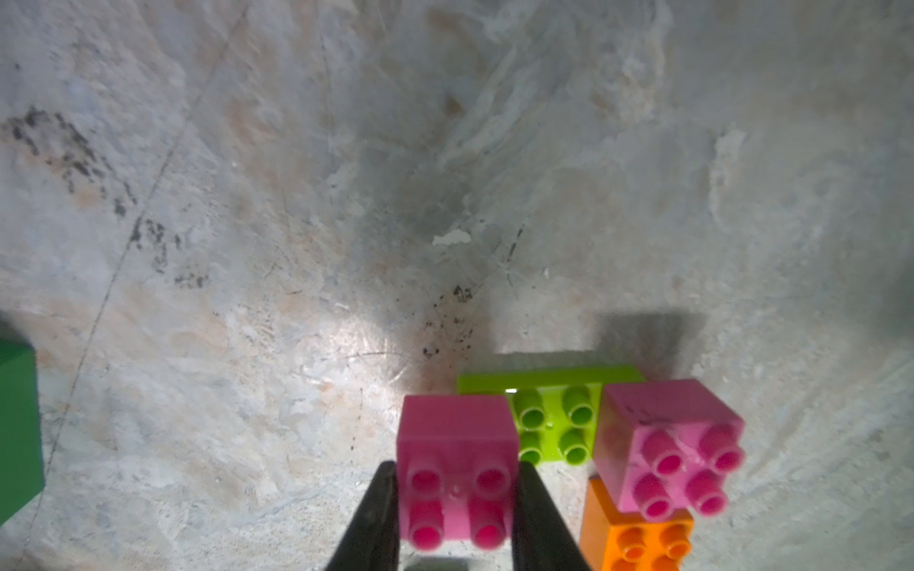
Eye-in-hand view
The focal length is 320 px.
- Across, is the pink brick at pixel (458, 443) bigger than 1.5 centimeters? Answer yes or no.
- Yes
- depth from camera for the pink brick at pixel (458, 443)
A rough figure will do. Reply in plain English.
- Estimated at 9 centimeters.
